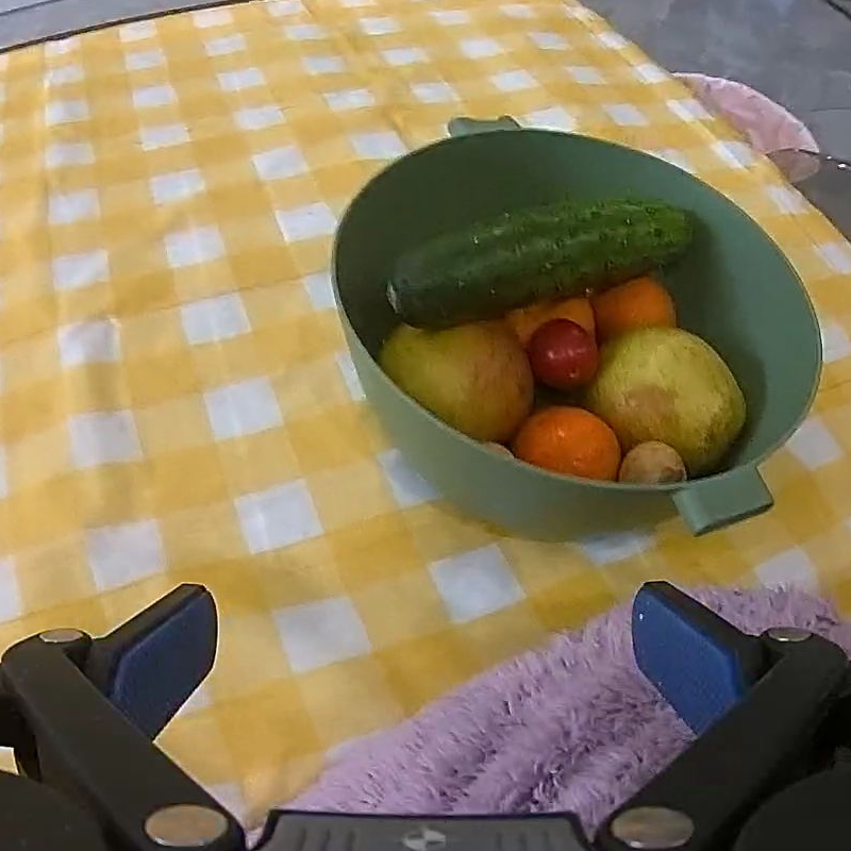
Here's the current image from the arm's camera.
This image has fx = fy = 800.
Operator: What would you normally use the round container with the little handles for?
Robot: Holding or serving food
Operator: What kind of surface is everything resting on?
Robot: A yellow and white checked cloth
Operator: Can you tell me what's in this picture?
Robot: A robot gripper faces a green bowl holding a cucumber and assorted fruit on a yellow and white checked cloth, with a fluffy purple fabric nearby.
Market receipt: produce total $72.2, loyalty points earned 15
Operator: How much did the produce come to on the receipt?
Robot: The produce total was $72.2.
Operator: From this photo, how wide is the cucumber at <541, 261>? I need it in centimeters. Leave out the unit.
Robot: 4.0
